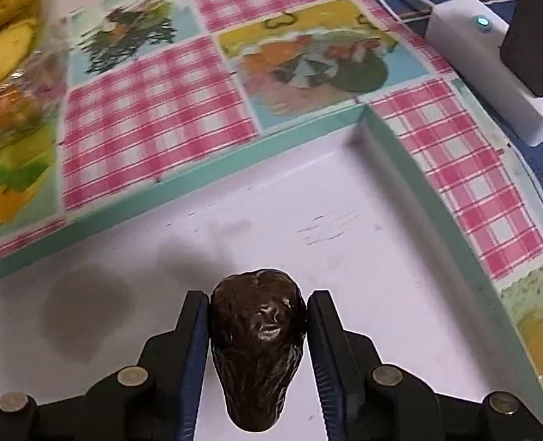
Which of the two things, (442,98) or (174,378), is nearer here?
(174,378)

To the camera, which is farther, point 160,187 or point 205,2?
point 205,2

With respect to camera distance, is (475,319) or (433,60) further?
(433,60)

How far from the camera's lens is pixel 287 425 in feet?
0.523

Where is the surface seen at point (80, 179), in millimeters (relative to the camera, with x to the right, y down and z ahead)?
(-119, -24, 225)

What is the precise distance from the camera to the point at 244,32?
0.912 feet

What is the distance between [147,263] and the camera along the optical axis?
19.7 cm

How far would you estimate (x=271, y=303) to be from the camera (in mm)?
108

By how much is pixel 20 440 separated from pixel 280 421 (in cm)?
12.9

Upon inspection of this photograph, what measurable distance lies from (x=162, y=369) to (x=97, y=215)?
0.411ft

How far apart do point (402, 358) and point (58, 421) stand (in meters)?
0.146

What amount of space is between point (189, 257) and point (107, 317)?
0.176 ft

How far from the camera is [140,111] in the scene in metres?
0.245

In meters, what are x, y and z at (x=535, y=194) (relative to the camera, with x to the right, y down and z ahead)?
(0.153, -0.013, 0.191)

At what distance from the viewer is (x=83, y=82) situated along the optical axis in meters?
0.280

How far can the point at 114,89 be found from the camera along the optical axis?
266 millimetres

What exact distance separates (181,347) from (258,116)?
6.62 inches

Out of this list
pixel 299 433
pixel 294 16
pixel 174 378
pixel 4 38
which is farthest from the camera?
pixel 294 16

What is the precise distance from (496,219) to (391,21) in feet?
0.570

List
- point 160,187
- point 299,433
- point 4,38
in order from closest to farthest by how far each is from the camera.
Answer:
point 299,433 → point 160,187 → point 4,38

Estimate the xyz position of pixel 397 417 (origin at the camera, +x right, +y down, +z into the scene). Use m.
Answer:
(0.023, 0.037, 0.064)

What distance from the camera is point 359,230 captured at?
0.633ft

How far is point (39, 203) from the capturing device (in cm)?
22.2
